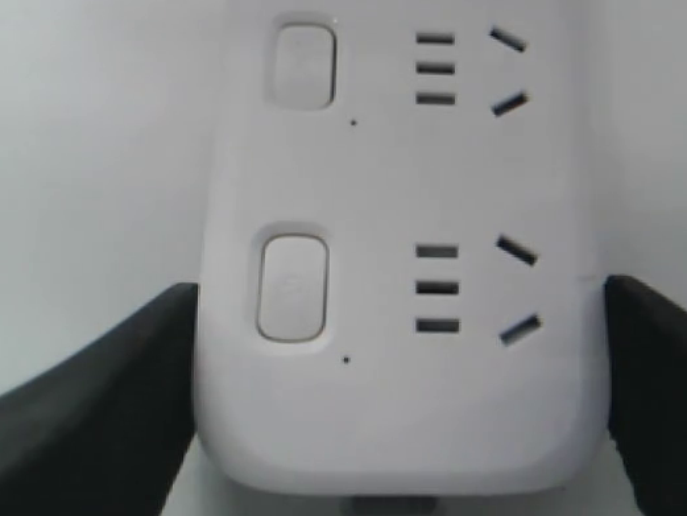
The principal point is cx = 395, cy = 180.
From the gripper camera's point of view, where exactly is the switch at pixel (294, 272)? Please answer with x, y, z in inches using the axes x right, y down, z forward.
(-0.6, 0.6, 4.0)
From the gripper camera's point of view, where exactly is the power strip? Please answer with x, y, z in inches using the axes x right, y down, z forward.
(0.0, 1.0, 3.9)
